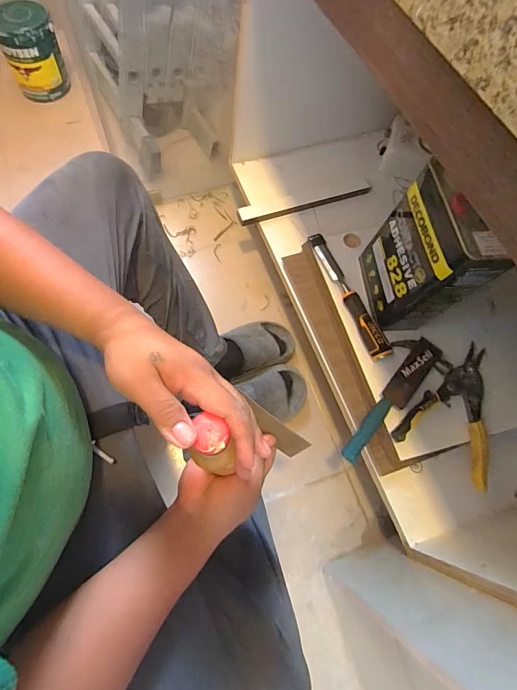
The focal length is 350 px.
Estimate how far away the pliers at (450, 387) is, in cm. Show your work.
Edges: (473, 342), (474, 486)
True size parallel to the image plane ≈ 24.0 cm
Apparent size = √((474 - 473)² + (486 - 342)²) = 144 px
Distance = focal length · true size / apparent size = 350 · 24.0 / 144 = 58.3 cm
